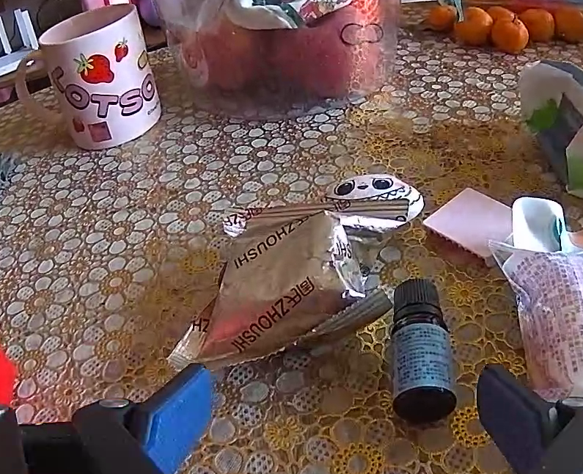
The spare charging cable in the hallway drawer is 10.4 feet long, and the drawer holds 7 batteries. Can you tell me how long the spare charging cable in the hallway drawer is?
The spare charging cable is 10.4 feet long.
Would you say the surface at (565,152) or the small dark bottle at pixel (420,351) is farther from the camera?
My answer is the surface at (565,152).
how far away is the silver packet at pixel (279,296) from the camera in this shot
In centimeters, please.
Around 21.7 cm.
Is the surface at (193,126) nearer than 69 cm to the camera or not? True or false?
true
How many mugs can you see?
I can see one mug.
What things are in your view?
A mug, a clear tub, orange fruits, shiny packets, a dark bottle, a pink square and a patterned tablecloth.
Checking: how far is the counter at pixel (74,223) from my camera right now, in centimeters?
34.1 cm or so.
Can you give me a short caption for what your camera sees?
Wrapped packets, a small bottle, a mug and some fruit sit on a patterned tablecloth.
